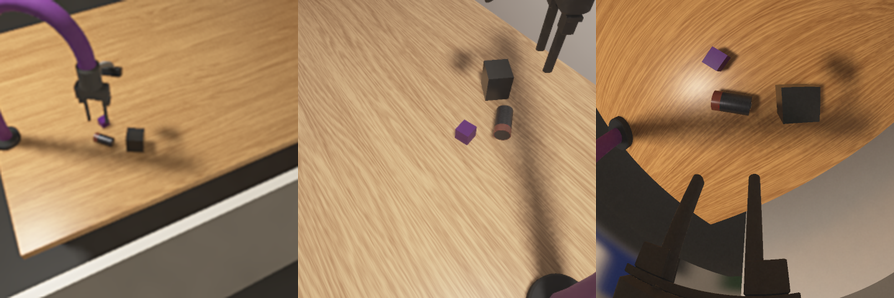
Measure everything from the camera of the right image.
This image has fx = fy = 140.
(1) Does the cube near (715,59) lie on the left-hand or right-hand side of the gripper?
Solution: left
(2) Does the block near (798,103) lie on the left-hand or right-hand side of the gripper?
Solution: right
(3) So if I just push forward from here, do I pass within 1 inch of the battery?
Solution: no
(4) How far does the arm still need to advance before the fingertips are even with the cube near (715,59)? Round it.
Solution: 5 inches
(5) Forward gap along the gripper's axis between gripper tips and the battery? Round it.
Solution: 5 inches
